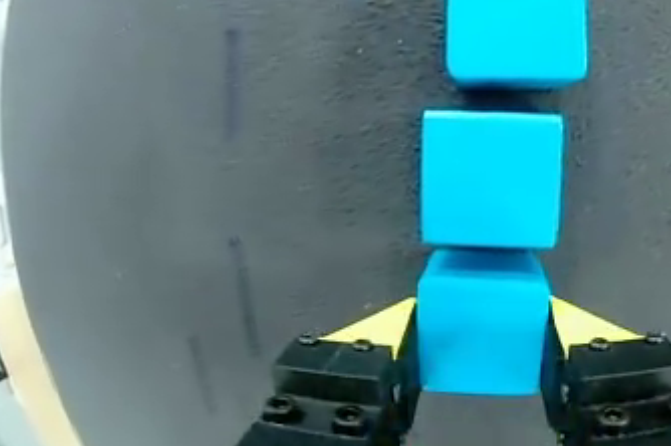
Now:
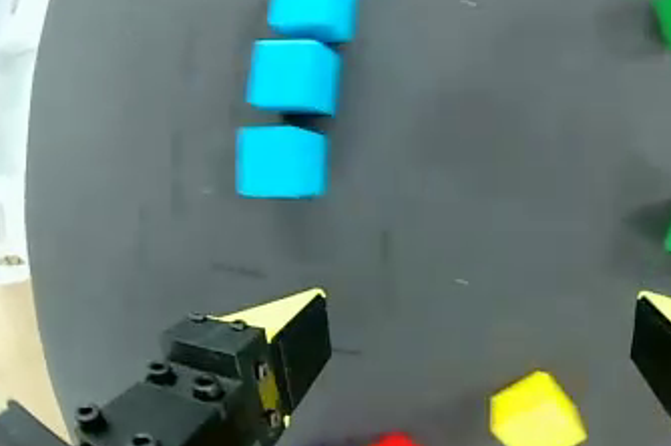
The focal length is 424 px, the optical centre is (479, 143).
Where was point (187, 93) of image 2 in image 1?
[238, 161]
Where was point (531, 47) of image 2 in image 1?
out of view
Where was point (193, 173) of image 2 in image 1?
[273, 295]
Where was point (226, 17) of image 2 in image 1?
[297, 22]
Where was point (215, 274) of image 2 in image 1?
hidden
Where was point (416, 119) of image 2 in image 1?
out of view
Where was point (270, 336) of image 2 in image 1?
on the gripper
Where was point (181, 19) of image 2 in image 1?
[208, 24]
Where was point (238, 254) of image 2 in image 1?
hidden
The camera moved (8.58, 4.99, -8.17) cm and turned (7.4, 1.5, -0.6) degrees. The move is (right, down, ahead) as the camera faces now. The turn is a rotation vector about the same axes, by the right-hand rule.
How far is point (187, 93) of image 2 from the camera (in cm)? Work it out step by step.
Same point in image 1: (238, 161)
Lens distortion: too large to triangulate
Depth by eye ≈ 20.2 cm
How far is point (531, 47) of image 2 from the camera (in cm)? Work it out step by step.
Same point in image 1: out of view, so can't triangulate
Depth by eye ≈ 20.0 cm
